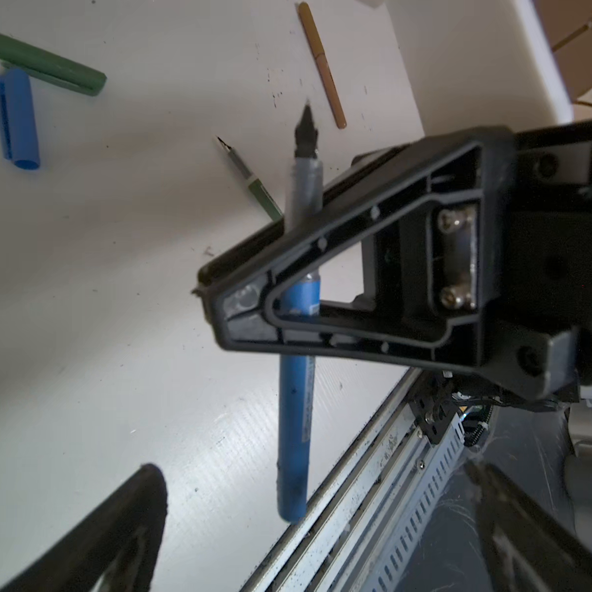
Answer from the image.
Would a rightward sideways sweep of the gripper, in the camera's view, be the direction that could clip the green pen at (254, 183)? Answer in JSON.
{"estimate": "no"}
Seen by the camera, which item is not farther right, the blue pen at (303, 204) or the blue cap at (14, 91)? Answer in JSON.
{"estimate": "the blue cap"}
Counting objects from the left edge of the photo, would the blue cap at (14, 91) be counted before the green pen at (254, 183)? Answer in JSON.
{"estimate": "yes"}
